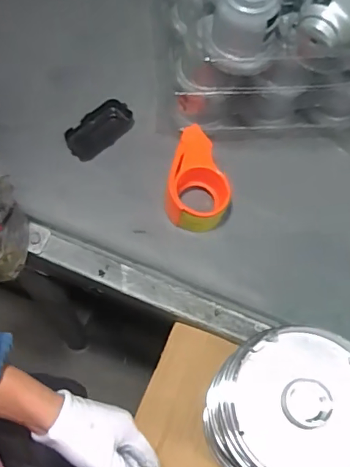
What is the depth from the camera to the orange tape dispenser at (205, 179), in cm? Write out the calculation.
Edge pixels: (200, 127), (176, 226)
True size across the view ≈ 14.9 cm
Apparent size = √((200 − 176)² + (226 − 127)²) = 102 px
Focal length ≈ 470 px
Depth = focal length × true size / apparent size = 470 × 14.9 / 102 = 68.7 cm
